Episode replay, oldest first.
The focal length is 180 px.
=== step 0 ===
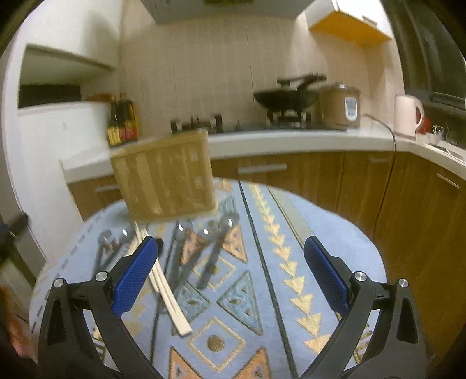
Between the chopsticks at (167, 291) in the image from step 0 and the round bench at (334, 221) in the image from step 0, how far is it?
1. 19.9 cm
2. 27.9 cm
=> 2
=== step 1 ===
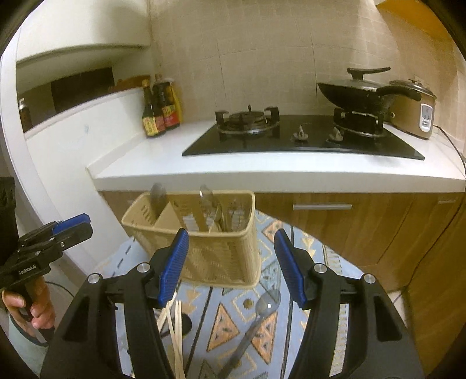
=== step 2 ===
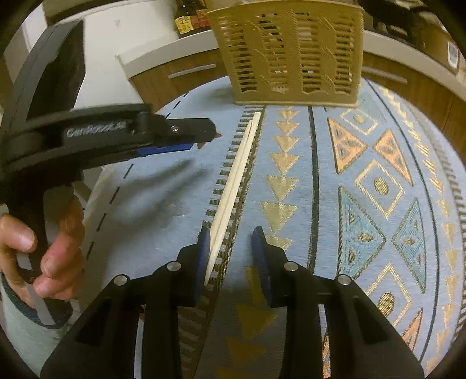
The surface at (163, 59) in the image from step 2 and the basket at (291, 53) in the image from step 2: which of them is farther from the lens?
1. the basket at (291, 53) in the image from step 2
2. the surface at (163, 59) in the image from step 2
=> 2
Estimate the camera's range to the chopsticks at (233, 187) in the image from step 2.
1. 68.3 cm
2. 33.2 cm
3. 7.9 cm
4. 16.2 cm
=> 4
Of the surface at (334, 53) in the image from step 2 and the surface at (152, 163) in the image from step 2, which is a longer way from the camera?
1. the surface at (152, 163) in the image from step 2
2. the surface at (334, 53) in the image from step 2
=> 1
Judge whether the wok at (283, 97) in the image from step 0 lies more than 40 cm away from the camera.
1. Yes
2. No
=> 1
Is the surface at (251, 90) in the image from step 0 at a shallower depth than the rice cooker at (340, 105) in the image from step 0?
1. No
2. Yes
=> 1
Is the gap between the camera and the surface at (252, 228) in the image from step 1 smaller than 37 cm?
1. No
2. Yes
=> 2
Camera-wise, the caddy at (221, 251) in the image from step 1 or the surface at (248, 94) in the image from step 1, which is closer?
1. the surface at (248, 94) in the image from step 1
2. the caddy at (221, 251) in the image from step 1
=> 2
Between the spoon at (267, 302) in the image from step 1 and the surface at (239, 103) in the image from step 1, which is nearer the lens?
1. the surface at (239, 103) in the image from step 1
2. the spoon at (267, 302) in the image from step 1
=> 2
